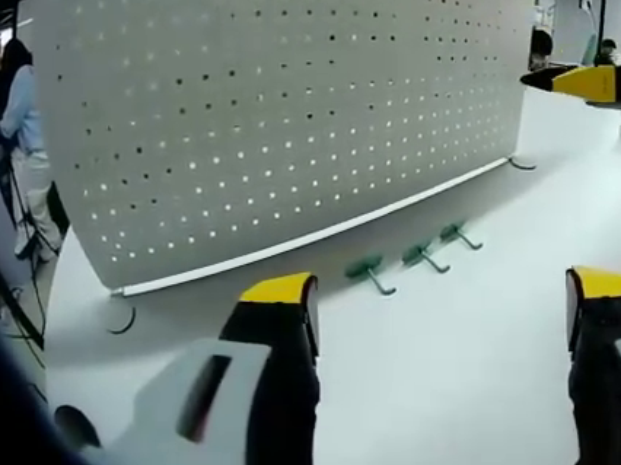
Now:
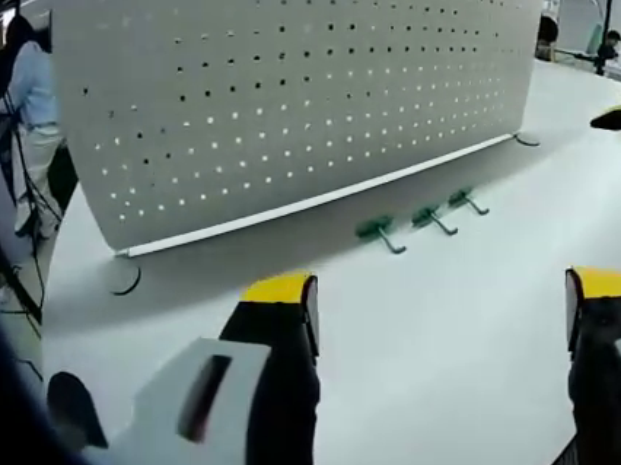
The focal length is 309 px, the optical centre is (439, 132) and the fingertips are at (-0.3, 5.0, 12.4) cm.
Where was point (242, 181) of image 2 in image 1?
[230, 224]
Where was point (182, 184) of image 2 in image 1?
[170, 227]
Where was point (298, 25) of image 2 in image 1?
[276, 62]
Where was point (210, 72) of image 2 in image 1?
[193, 115]
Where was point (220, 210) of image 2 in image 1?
[210, 252]
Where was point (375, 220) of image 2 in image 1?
[365, 260]
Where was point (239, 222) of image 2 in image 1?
[230, 263]
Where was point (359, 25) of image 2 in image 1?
[338, 58]
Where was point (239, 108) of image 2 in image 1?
[227, 150]
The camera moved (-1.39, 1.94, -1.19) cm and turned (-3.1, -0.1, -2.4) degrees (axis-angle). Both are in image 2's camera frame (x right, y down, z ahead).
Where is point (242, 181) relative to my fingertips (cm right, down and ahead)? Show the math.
In image 1: (230, 224)
Lens distortion: too large to triangulate
Estimated depth: about 27.0 cm
Right of the camera: about -20.4 cm
Down from the camera: about 5.1 cm
From the fingertips = (right, down, depth) - fingertips = (-20.4, 5.1, 27.0) - (-0.3, 5.0, 12.4) = (-20.1, 0.1, 14.6) cm
Between the fingers? no
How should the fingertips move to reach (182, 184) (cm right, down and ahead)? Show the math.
In image 1: (170, 227)
Lens distortion: too large to triangulate
Estimated depth: about 22.0 cm
Right of the camera: about -25.0 cm
Down from the camera: about 5.1 cm
From the fingertips = (right, down, depth) - fingertips = (-25.0, 5.1, 22.0) - (-0.3, 5.0, 12.4) = (-24.7, 0.1, 9.6) cm
Between the fingers? no
